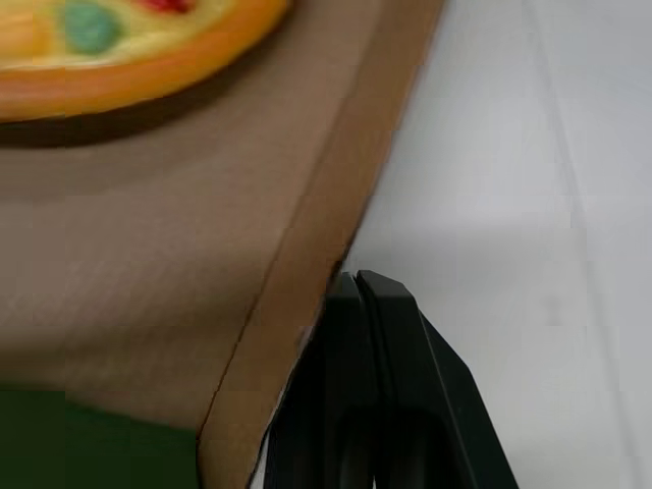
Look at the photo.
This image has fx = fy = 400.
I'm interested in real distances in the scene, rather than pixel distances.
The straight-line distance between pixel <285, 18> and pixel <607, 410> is 160 millimetres.
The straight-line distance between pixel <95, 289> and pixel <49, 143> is 39 millimetres.
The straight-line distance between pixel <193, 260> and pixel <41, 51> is 59 millimetres.
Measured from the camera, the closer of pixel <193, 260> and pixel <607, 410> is pixel <193, 260>.
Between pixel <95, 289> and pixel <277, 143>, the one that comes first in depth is pixel <95, 289>.
